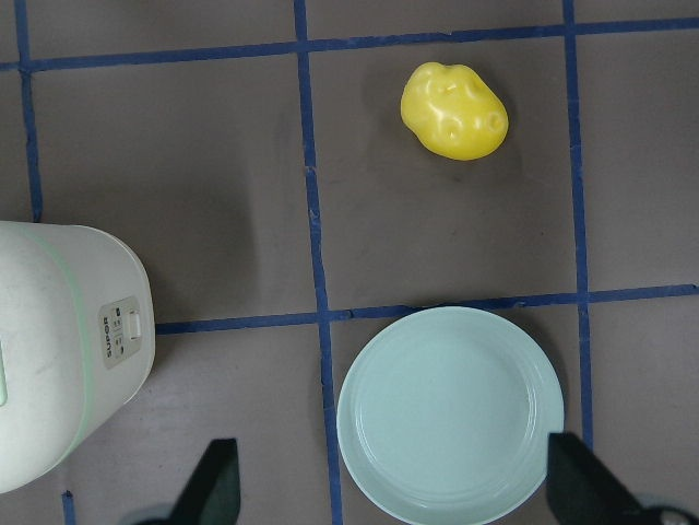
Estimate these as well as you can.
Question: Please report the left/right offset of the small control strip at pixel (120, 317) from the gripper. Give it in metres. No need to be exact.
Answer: Should be 0.18 metres to the left.

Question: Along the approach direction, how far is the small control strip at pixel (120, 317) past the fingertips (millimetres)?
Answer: About 200 millimetres.

